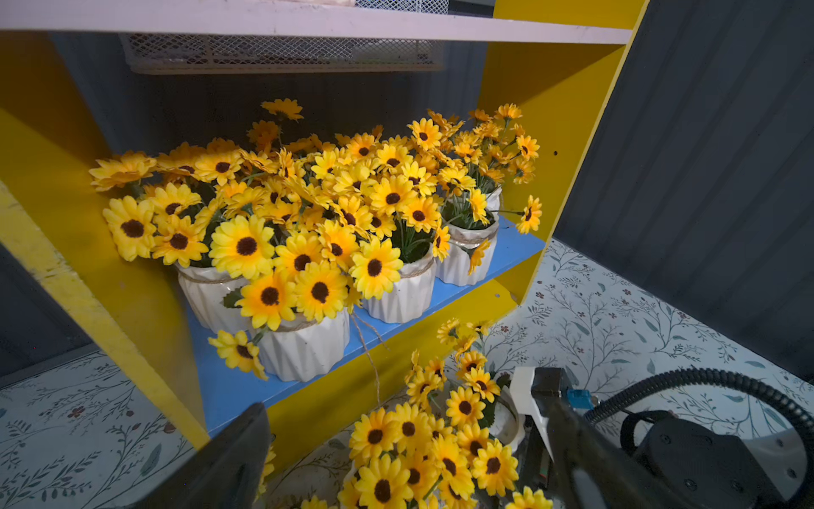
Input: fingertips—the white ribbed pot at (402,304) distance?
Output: 8.3 inches
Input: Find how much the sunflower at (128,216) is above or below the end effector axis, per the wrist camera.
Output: up: 1.0 inches
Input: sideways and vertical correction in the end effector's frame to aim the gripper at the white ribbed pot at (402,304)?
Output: left: 0.2 inches, down: 3.7 inches
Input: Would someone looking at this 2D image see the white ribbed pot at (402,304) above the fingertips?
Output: yes
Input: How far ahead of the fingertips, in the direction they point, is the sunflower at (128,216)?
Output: 4.5 inches
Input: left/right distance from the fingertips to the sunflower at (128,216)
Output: left: 7.1 inches
